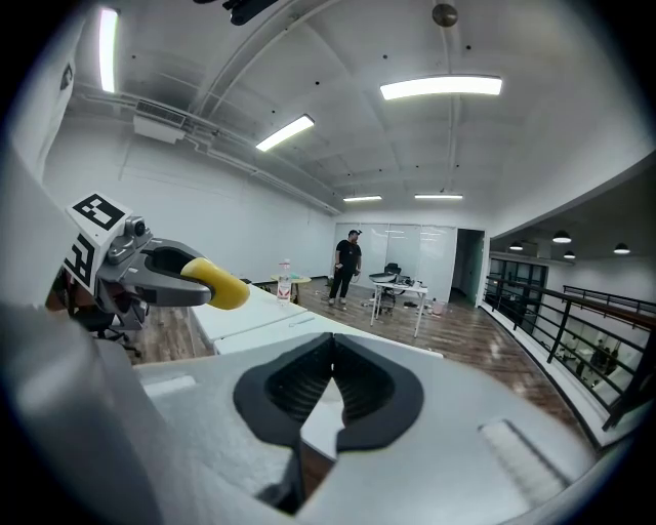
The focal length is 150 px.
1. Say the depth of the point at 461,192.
About 3693 millimetres from the camera.
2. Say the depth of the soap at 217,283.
About 156 millimetres from the camera.
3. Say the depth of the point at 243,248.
About 3451 millimetres from the camera.
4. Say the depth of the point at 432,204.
About 4253 millimetres from the camera.
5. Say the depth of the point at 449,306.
About 3675 millimetres from the camera.
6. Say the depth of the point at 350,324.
About 2421 millimetres from the camera.
